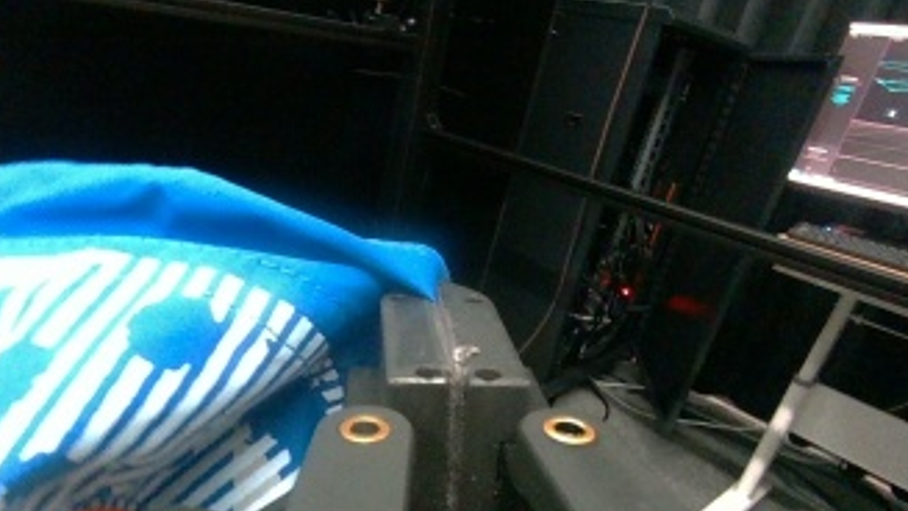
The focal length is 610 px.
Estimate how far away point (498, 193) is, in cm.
154.5
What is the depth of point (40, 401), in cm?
7.6
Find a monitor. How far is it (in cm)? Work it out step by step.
Location: (881, 151)
Edge pixels: (874, 204), (886, 26)
Apparent span = sqrt((886 - 874)**2 + (204 - 26)**2) = 178 px
Real span ~ 36.7 cm
Depth = focal length * real span / apparent span = 610 * 36.7 / 178 = 125.8 cm
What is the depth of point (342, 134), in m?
1.466
